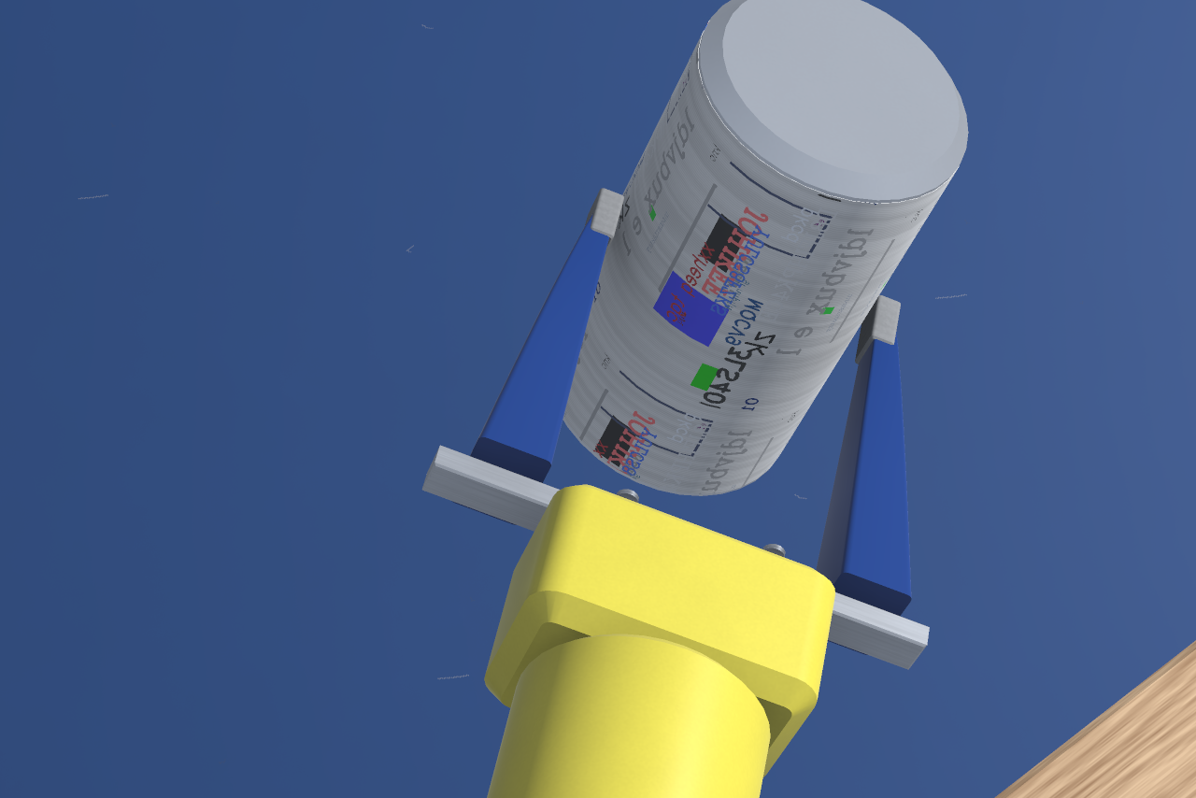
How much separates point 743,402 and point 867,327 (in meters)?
0.035

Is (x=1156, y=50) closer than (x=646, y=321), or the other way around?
(x=646, y=321)

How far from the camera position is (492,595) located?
5.125 ft

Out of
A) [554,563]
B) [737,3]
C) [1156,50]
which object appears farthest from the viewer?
[1156,50]

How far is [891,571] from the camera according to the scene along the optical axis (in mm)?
619

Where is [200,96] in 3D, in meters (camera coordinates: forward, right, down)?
(1.633, -0.231, -0.176)

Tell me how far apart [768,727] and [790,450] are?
992 mm

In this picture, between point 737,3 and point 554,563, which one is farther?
point 737,3

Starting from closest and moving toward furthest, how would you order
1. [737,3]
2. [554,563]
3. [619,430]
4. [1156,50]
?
[554,563], [737,3], [619,430], [1156,50]

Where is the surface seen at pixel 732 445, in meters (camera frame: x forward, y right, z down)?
(0.691, 0.033, 0.011)

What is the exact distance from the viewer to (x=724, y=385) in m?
0.671

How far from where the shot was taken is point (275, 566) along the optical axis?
1573mm

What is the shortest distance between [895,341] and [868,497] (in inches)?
2.18

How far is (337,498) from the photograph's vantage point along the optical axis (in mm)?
1579

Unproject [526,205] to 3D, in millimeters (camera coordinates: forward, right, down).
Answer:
(1607, -41, -111)

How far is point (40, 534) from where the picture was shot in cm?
158.6

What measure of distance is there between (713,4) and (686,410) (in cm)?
97.3

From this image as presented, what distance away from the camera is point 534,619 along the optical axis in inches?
22.71

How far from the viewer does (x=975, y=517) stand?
1554mm

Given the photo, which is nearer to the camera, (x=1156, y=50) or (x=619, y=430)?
(x=619, y=430)

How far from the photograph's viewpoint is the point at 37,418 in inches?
62.97

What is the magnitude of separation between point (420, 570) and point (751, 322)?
0.931m

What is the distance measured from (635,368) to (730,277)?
1.74 inches
